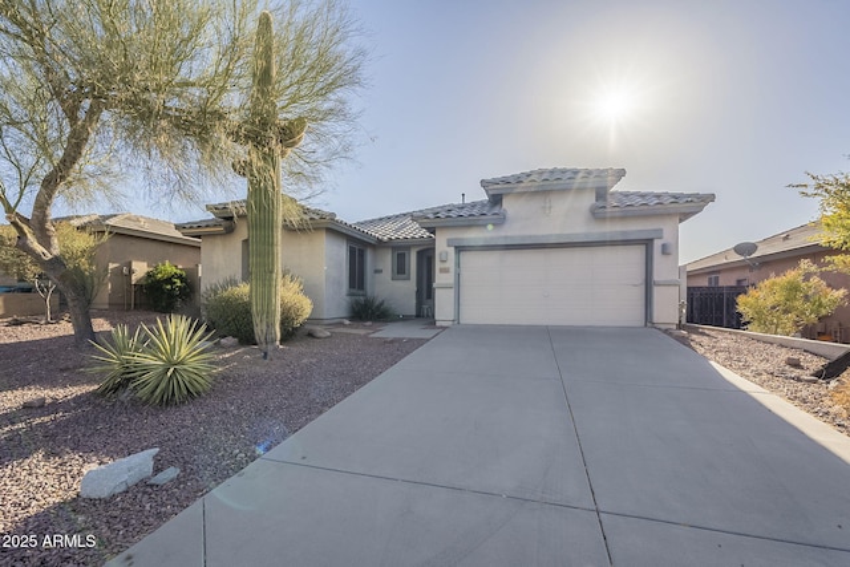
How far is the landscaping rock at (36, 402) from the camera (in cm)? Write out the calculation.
Edge pixels: (21, 406), (47, 400)
Actual size ≈ 32.1 cm
Apparent size = √((47 - 21)² + (406 - 400)²) = 27 px
Focal length ≈ 370 px
Distance = focal length · actual size / apparent size = 370 · 32.1 / 27 = 439.9 cm
